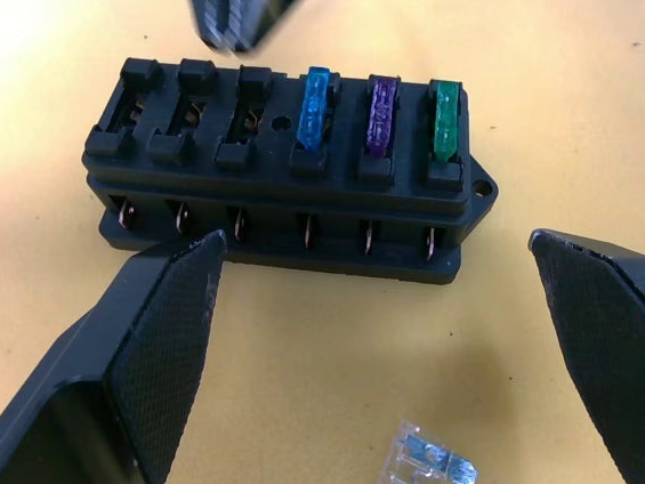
If the arm must stay on the far side of the blue fuse at <311, 124> from the green fuse at <445, 115>, which side of the blue fuse at <311, 124> should it be on, right or left?
Left
To swap the green fuse at <445, 115> and the blue fuse at <311, 124>, which way should someone at the camera slide the green fuse at <445, 115>, right or left?
Left
